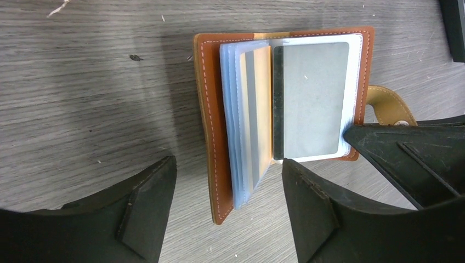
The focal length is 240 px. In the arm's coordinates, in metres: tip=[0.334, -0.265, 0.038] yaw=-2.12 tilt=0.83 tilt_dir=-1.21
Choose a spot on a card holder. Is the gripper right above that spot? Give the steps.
Card holder: pixel (207, 41)
Going straight down, the gripper lands at: (227, 161)
Gap right in the picture ~ -0.015 m
Gap up in the picture ~ 0.069 m
Picture right, in the arm's axes = (cos(yaw), sin(yaw)) = (cos(-2.12), sin(-2.12)) = (-0.522, -0.853)
Picture up, in the arm's axes = (-sin(yaw), cos(yaw)) = (0.853, -0.522)
Move = gap right * picture right + gap up * picture up = -0.015 * (-0.522, -0.853) + 0.069 * (0.853, -0.522) = (0.067, -0.023) m
Goal = tip + move = (0.334, -0.265) + (0.067, -0.023) = (0.401, -0.288) m
Distance to move = sqrt(0.067**2 + (-0.023)**2) = 0.071 m
Lined up (within 0.02 m)? 0.071 >= 0.02, so no
